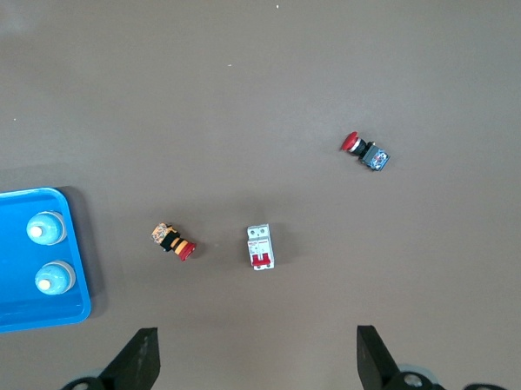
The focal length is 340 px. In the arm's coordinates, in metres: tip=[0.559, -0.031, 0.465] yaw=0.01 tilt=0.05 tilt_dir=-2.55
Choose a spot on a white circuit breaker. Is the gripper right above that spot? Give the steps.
White circuit breaker: pixel (259, 245)
Going straight down, the gripper lands at: (281, 206)
Offset right in the image ≈ -0.037 m
Offset up in the image ≈ -0.059 m
Image right, in the arm's axes = (cos(yaw), sin(yaw)) = (cos(0.01), sin(0.01)) = (1.000, 0.010)
Image up, in the arm's axes = (-sin(yaw), cos(yaw)) = (-0.010, 1.000)
Move = offset right * image right + offset up * image up = -0.037 * (1.000, 0.010) + (-0.059) * (-0.010, 1.000) = (-0.036, -0.059) m
New position = tip + move = (0.559, -0.031) + (-0.036, -0.059) = (0.523, -0.090) m
Length of the move = sqrt((-0.036)^2 + (-0.059)^2) = 0.069 m
Lined up (within 0.02 m)? 0.069 >= 0.02, so no
